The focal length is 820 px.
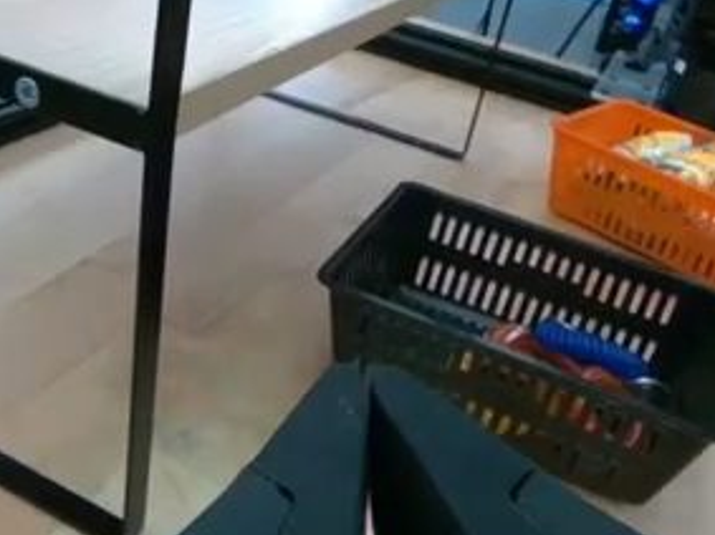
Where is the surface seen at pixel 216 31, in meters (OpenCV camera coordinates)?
(-0.044, -0.073, 0.247)

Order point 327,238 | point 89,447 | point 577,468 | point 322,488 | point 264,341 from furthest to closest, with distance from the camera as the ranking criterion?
point 327,238
point 264,341
point 577,468
point 89,447
point 322,488

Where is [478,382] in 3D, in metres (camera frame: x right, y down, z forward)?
(0.046, 0.044, 0.324)

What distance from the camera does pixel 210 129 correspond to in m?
0.567

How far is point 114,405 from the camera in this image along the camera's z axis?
32.1cm

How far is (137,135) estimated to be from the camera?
0.625 ft

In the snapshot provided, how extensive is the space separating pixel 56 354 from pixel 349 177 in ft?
0.839

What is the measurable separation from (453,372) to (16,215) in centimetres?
24.4

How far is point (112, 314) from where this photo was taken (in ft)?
1.207

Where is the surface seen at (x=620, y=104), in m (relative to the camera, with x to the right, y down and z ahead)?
(0.183, -0.115, 0.590)

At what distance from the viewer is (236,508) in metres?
0.067

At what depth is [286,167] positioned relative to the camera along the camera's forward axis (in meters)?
0.537

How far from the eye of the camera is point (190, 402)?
33.1cm

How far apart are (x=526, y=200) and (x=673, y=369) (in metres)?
0.209

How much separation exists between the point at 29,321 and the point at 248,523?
0.317 metres

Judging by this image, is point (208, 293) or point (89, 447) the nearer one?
point (89, 447)

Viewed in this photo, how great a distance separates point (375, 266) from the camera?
15.07 inches

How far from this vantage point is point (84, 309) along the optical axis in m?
0.367

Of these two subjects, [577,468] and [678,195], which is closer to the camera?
[577,468]

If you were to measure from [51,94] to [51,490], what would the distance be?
0.486ft

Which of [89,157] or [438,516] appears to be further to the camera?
[89,157]

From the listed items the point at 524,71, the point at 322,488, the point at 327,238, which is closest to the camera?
the point at 322,488

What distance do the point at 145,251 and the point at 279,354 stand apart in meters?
0.169
